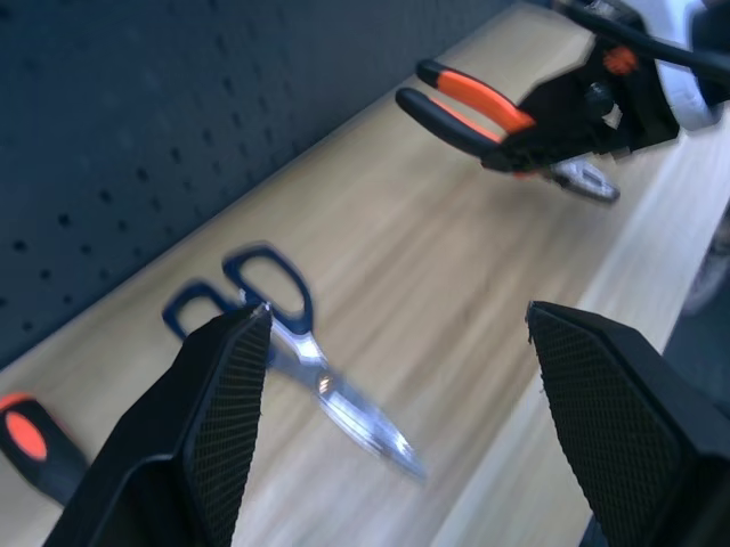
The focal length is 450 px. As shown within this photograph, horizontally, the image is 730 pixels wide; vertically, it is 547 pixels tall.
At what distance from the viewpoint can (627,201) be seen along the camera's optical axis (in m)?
0.350

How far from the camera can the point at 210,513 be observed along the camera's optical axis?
0.065 meters

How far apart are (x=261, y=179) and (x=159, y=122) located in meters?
0.101

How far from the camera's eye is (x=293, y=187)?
343 millimetres

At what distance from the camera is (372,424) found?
23.9 cm

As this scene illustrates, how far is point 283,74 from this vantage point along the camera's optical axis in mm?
300

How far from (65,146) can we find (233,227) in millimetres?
117

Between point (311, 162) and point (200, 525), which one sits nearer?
point (200, 525)

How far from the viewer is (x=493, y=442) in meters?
0.237

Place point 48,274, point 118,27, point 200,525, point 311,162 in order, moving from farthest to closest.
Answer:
point 311,162, point 48,274, point 118,27, point 200,525

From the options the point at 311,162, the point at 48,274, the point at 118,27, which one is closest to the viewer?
the point at 118,27

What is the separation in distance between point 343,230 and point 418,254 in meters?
0.055

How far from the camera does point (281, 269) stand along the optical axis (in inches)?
11.66

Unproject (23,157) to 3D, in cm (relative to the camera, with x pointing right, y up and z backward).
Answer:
(-15.6, 5.4, -20.3)

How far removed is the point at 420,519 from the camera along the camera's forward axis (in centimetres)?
21.4

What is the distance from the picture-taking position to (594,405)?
0.077m

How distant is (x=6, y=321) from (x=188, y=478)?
24.8 centimetres

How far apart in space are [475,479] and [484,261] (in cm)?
14.2

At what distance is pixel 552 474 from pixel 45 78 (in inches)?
11.90

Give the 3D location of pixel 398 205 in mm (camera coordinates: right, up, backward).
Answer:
(25, 52, -337)

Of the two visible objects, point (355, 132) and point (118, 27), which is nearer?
point (118, 27)

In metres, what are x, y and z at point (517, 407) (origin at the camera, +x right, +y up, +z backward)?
(0.084, -0.073, -0.248)

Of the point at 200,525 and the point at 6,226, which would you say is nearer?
the point at 200,525
